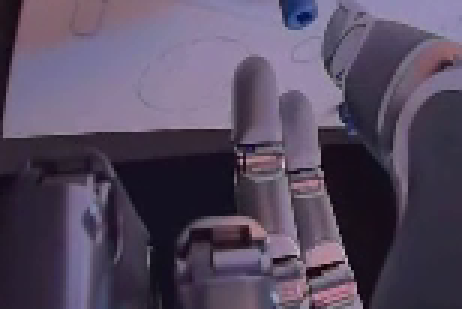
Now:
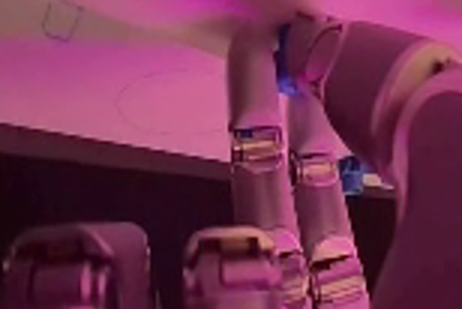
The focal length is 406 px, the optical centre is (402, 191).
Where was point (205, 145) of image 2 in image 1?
[219, 115]
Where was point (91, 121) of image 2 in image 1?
[115, 114]
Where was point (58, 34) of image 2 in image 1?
[85, 31]
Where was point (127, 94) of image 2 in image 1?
[148, 77]
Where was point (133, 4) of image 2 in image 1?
out of view
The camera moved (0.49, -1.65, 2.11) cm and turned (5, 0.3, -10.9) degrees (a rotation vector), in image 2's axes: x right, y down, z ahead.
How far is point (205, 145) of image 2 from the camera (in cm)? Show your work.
Same point in image 1: (219, 115)
Lens distortion: too large to triangulate
Estimated depth ~ 21.2 cm
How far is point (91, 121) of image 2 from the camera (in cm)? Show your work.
Same point in image 1: (115, 114)
Lens distortion: too large to triangulate
Estimated depth ~ 14.8 cm
